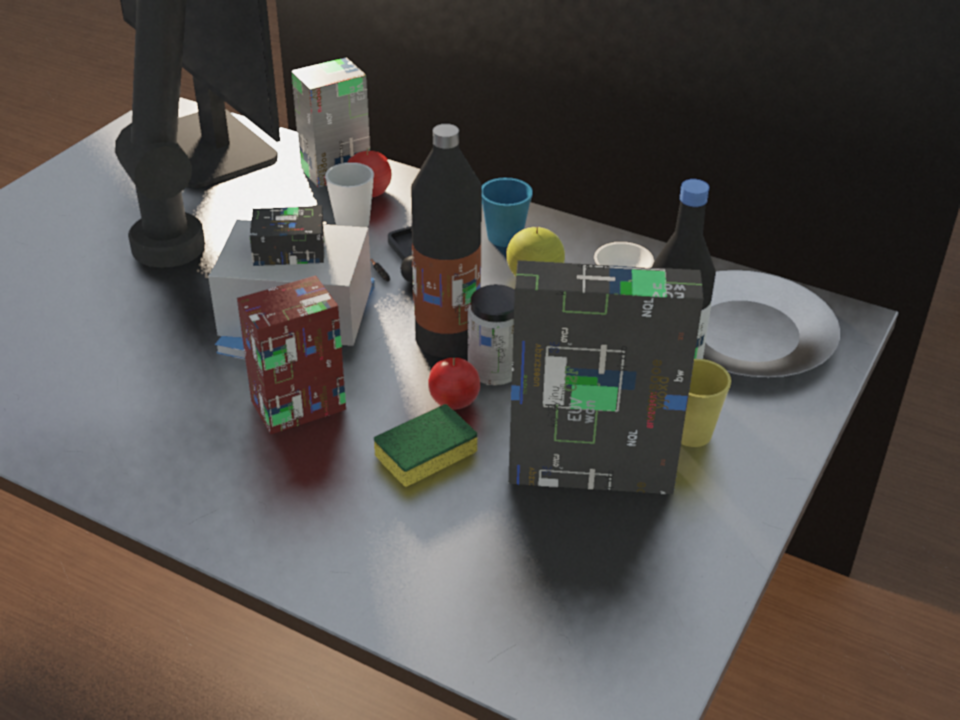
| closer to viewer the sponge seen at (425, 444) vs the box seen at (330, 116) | the sponge |
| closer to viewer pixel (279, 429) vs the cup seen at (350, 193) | pixel (279, 429) |
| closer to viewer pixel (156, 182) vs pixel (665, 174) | pixel (156, 182) |
